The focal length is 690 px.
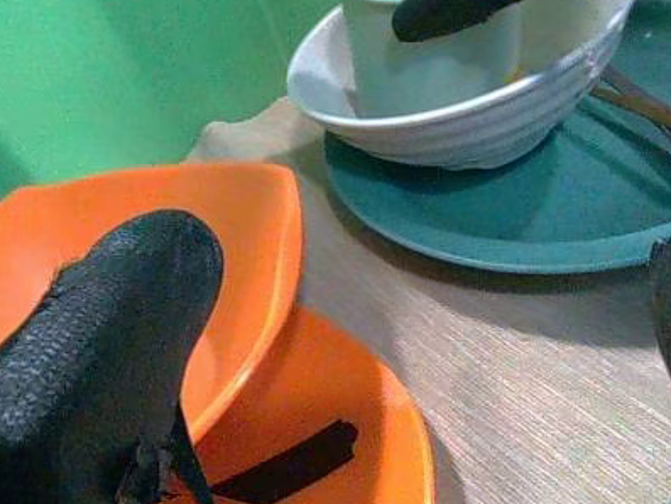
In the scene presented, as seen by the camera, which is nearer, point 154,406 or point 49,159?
point 154,406

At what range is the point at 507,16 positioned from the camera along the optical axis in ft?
0.835

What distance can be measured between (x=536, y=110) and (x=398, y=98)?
0.055 metres

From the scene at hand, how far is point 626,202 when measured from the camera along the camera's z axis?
26.6cm

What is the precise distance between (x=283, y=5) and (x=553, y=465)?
304 mm

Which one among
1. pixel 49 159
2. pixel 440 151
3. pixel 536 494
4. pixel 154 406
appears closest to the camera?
pixel 154 406

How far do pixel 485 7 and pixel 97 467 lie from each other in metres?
0.202

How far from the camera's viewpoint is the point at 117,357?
7.2cm

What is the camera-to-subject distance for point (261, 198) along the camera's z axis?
0.877 ft

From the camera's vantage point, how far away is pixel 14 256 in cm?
30.6

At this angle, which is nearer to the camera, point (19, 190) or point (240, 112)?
point (19, 190)

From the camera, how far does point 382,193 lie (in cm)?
28.9

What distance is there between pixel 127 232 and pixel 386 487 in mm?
152

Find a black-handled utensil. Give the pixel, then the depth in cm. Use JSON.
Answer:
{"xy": [308, 462], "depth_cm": 23.7}

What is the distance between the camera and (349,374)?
0.815 feet

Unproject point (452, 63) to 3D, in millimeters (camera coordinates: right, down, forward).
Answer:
(44, -72, 257)

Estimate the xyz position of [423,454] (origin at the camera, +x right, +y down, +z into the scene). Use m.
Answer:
(0.027, 0.060, 0.213)

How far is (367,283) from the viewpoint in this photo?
0.953 ft
